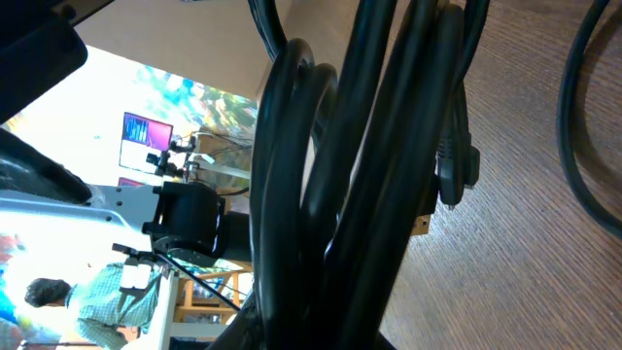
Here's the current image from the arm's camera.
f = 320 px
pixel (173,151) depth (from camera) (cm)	232.2
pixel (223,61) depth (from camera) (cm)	80.9
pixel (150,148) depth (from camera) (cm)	244.6
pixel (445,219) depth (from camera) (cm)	21.2
